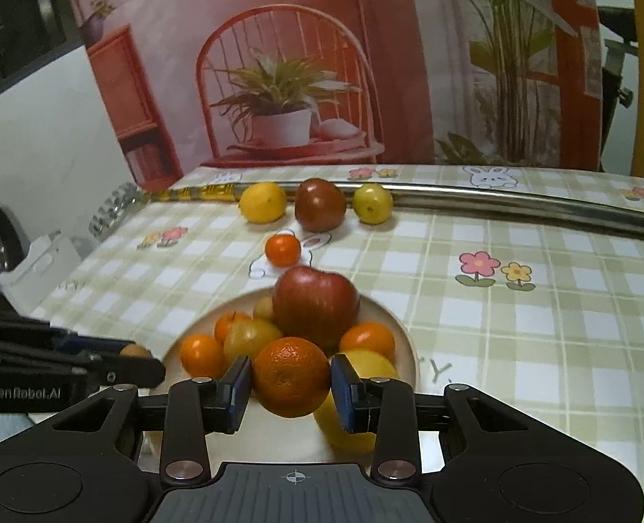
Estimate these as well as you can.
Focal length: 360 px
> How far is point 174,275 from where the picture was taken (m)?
0.415 m.
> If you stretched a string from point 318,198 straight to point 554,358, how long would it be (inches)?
11.4 in.
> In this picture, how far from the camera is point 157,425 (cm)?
8.5 cm.
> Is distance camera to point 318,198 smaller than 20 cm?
No.
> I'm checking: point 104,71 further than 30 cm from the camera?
Yes.
